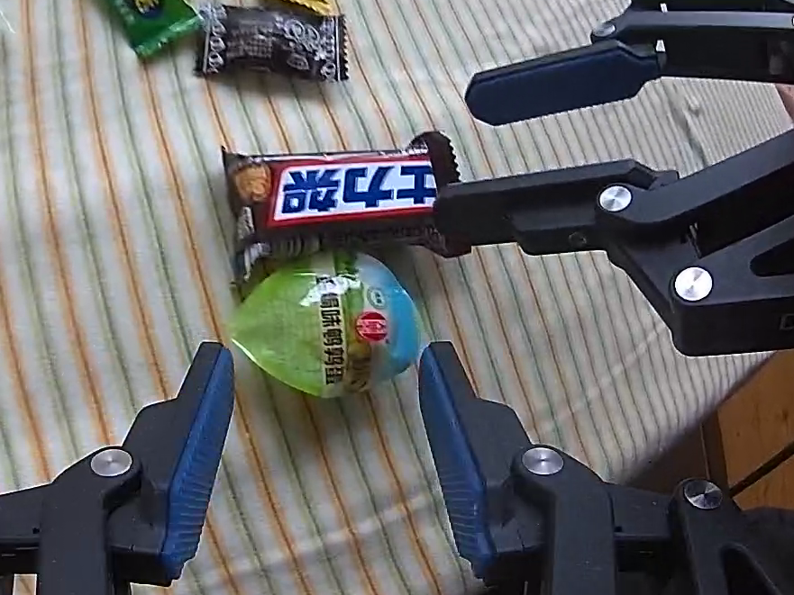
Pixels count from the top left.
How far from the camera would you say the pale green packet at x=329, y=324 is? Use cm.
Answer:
About 14.3 centimeters.
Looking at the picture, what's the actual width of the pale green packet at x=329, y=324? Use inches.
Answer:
About 1.7 inches.
